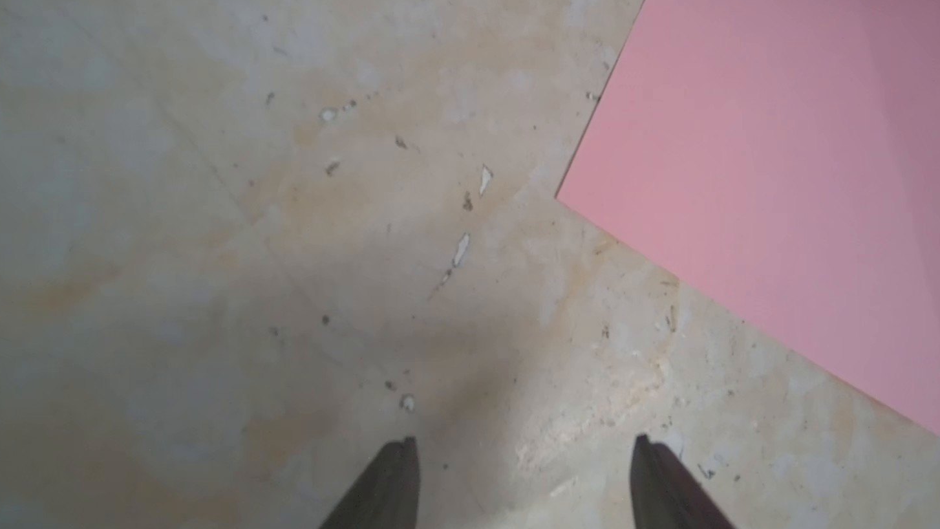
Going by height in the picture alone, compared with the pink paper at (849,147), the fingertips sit lower.
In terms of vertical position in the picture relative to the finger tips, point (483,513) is further down.
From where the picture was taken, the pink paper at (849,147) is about 17.6 cm away.
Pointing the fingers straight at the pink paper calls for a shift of 13.7 cm to the right and 2.9 cm up.
